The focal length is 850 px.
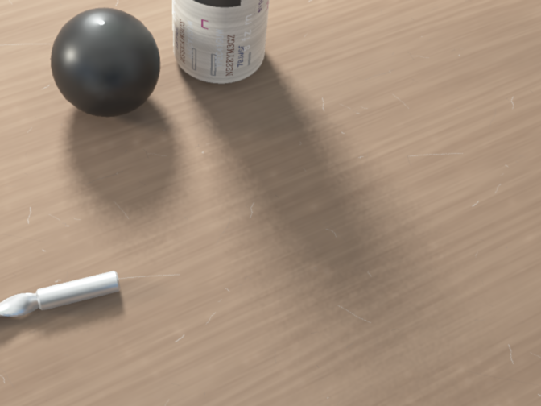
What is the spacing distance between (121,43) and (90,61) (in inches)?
0.84

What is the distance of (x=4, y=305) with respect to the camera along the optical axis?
17.86 inches

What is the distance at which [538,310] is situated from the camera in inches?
19.14

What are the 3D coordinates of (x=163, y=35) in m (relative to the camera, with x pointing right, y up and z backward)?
(-0.075, 0.116, -0.590)

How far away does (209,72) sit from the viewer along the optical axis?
0.55m

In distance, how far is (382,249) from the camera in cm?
50.2

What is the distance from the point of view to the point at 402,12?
0.62 meters

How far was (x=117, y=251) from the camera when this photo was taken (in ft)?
1.60

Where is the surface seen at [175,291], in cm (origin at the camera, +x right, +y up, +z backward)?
(-5.3, -4.9, -47.6)

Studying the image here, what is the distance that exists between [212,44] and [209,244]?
0.422ft

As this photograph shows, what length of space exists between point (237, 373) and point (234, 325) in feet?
0.09

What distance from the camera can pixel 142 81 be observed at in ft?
1.67

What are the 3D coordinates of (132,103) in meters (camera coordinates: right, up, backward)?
(-0.084, 0.060, -0.516)

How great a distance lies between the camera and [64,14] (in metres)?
0.59

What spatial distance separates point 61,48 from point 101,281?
142 mm

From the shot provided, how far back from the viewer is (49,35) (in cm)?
58.2

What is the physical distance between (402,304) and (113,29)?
23.1cm

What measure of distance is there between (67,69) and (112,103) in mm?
32
